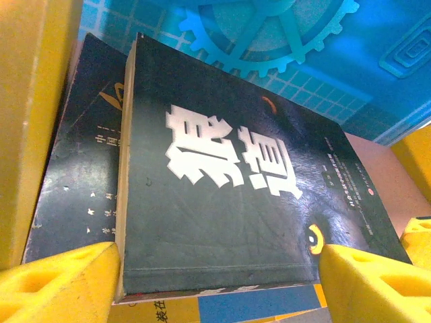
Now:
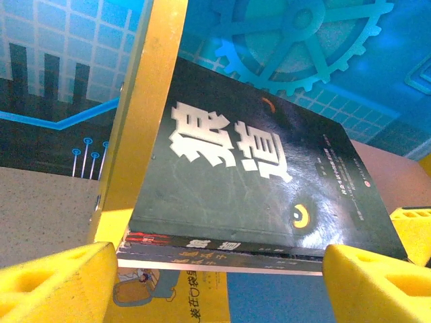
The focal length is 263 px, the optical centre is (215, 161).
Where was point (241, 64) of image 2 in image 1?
[209, 41]
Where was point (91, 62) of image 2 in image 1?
hidden
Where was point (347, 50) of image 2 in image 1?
[323, 28]
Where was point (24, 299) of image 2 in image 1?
on the gripper
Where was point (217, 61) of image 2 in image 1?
[182, 36]
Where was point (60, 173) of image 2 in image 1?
hidden
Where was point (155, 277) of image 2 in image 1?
hidden
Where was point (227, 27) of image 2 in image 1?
out of view
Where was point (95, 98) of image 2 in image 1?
hidden
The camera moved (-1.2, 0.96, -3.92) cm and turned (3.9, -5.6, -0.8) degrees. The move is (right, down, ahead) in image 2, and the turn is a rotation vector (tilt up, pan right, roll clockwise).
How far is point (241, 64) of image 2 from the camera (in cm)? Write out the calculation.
In image 1: (209, 41)
Lens distortion: small
Corrected for the turn = (209, 41) rotated by (-3.9, 5.6, 0.8) degrees = (236, 62)
Disparity in x = 236 - 241 = -5 px, too small to triangulate
Depth by eye ≈ 45.2 cm
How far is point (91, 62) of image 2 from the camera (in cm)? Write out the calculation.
In image 1: hidden, so can't triangulate
Depth by eye ≈ 41.1 cm
